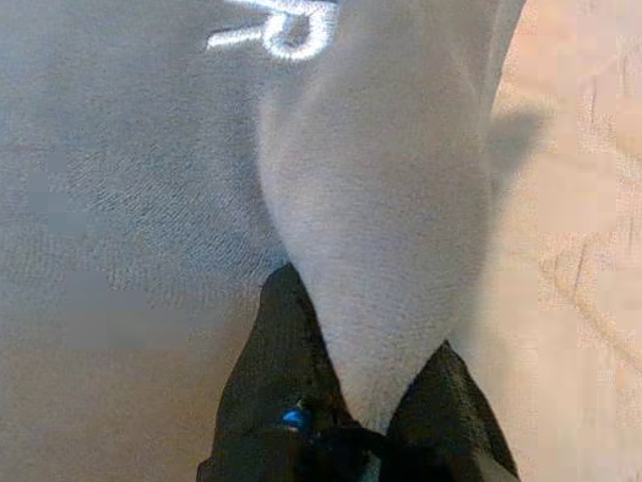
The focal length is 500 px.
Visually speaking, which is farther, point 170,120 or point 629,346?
point 629,346

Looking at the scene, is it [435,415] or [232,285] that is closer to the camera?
[435,415]

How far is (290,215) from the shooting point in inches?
3.19

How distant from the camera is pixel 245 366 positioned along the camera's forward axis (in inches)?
2.59

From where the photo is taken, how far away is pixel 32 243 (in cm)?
10.1

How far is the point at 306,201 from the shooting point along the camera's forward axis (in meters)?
0.079

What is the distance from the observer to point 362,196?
7.3 cm

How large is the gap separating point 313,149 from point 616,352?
0.190m

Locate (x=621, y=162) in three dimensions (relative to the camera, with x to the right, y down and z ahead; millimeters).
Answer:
(162, -42, 276)

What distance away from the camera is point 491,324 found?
234mm

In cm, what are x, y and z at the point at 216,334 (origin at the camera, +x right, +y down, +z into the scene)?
(-2.1, 1.9, 9.7)

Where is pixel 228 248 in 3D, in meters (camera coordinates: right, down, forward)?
(-0.019, 0.002, 0.099)

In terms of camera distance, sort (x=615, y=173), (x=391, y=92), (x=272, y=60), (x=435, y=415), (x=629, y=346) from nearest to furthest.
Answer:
(x=435, y=415) → (x=391, y=92) → (x=272, y=60) → (x=629, y=346) → (x=615, y=173)

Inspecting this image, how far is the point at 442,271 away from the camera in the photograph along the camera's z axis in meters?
0.069

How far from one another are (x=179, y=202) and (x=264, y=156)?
0.067 ft

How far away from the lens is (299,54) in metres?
0.106

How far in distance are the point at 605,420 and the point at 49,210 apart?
0.680ft

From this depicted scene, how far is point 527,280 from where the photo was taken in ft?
0.804

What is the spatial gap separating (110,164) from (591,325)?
0.686 ft

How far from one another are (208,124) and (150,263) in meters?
0.031

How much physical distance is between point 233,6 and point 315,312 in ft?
0.283

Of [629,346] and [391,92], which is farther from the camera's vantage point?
[629,346]

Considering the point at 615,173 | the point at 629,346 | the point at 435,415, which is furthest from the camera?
the point at 615,173
